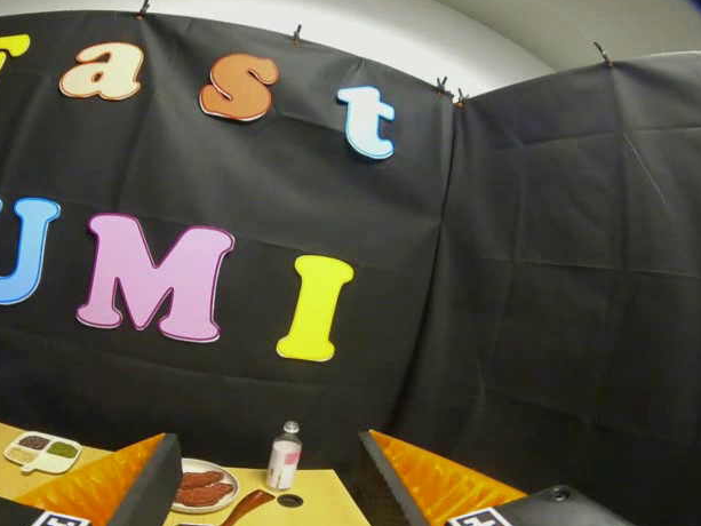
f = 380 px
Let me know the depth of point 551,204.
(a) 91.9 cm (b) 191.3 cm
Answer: a
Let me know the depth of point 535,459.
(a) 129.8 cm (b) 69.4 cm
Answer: b
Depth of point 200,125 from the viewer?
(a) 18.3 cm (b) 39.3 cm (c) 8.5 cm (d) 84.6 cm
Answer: d
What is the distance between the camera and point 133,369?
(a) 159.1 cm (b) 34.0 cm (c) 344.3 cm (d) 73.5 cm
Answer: d
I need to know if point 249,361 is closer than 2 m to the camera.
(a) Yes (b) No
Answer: a
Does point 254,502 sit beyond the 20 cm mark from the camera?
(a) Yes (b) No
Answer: a
